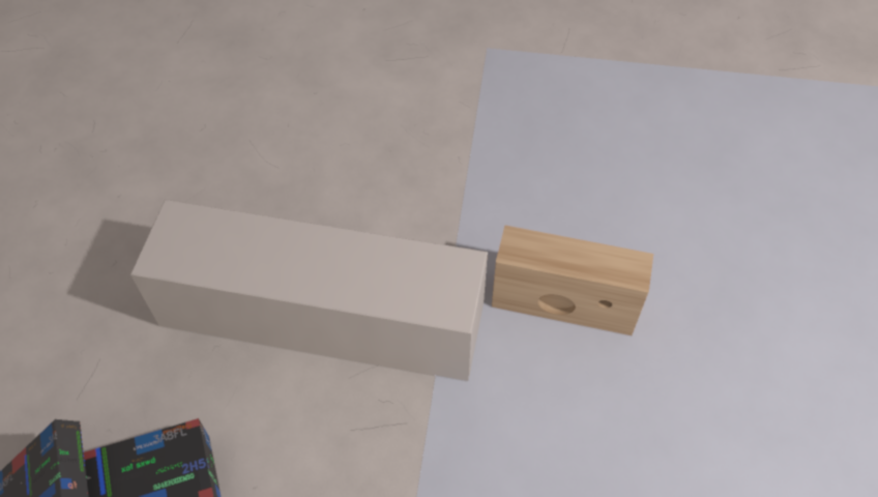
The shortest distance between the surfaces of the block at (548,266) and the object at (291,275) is 0.6 cm.
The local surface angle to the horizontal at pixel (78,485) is 47°.
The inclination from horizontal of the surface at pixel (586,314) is 90°.
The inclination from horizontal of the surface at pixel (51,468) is 43°.
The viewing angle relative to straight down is 33°.
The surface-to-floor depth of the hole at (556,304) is 0.5 cm.
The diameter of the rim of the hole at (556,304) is 2.7 cm.
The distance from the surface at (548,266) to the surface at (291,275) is 17.0 cm.
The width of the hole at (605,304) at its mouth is 1.0 cm.
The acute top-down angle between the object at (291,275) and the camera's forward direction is 79°.
